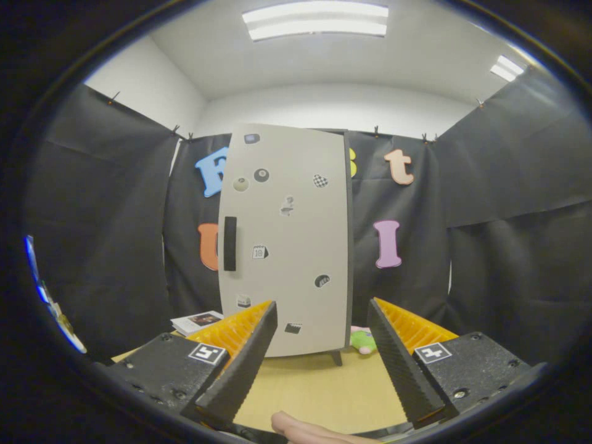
> which of the spot at pixel column 224, row 143 and the spot at pixel column 376, row 238 does the camera see from farther away
the spot at pixel column 224, row 143
> Which is closer to the camera if you compare the spot at pixel column 404, row 293 and the spot at pixel column 383, row 147?
the spot at pixel column 404, row 293
> How far into the scene is the spot at pixel column 198, row 204, counting from the camera, in inches? Roughly is fine. Say it as you would aloud.
forty-six inches
> Please verify whether the lens is less than 100 inches from the spot at pixel column 203, row 205. Reply YES or NO.
YES
> What's the camera depth reading for the spot at pixel column 405, row 202, in inches? Roughly is fine. Say it as you would aloud.
forty-two inches
> Give an estimate of the distance between the spot at pixel column 404, row 293 and the spot at pixel column 224, row 143. Measure in inches. Roughly is fine. Say it as you would aloud.
sixty-five inches
